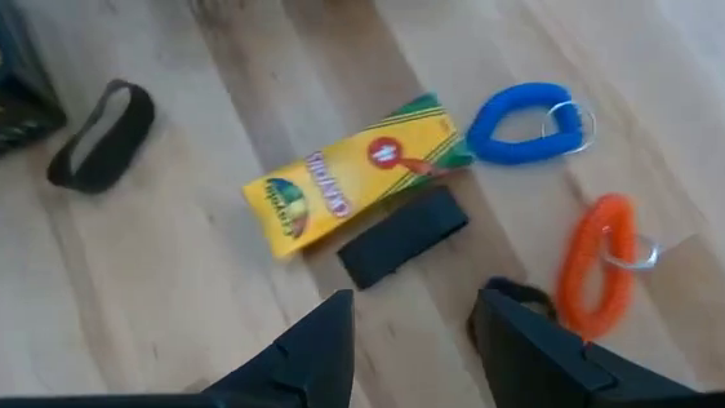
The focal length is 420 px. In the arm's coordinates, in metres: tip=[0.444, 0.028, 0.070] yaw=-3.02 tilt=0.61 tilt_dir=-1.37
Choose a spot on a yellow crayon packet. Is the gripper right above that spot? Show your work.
Yellow crayon packet: at (305, 199)
Where the gripper would land: (419, 316)
Offset right in the picture ~ -0.047 m
Offset up in the picture ~ 0.047 m
Picture right, in the arm's axes = (cos(yaw), sin(yaw)) = (cos(-3.02), sin(-3.02)) = (-0.993, -0.121)
Picture up, in the arm's axes = (-sin(yaw), cos(yaw)) = (0.121, -0.993)
Move = offset right * picture right + offset up * picture up = -0.047 * (-0.993, -0.121) + 0.047 * (0.121, -0.993) = (0.052, -0.041) m
Target = tip + move = (0.444, 0.028) + (0.052, -0.041) = (0.496, -0.013) m
Length of the move = sqrt(0.052**2 + (-0.041)**2) = 0.066 m
Lined up (within 0.02 m)? 0.066 >= 0.02, so no
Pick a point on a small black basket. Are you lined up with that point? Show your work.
Small black basket: at (12, 114)
Where the gripper would land: (419, 316)
Offset right in the picture ~ -0.170 m
Offset up in the picture ~ 0.081 m
Picture right, in the arm's axes = (cos(yaw), sin(yaw)) = (cos(-3.02), sin(-3.02)) = (-0.993, -0.121)
Picture up, in the arm's axes = (-sin(yaw), cos(yaw)) = (0.121, -0.993)
Move = offset right * picture right + offset up * picture up = -0.170 * (-0.993, -0.121) + 0.081 * (0.121, -0.993) = (0.179, -0.060) m
Target = tip + move = (0.444, 0.028) + (0.179, -0.060) = (0.623, -0.032) m
Length of the move = sqrt(0.179**2 + (-0.060)**2) = 0.189 m
Lined up (within 0.02 m)? 0.189 >= 0.02, so no
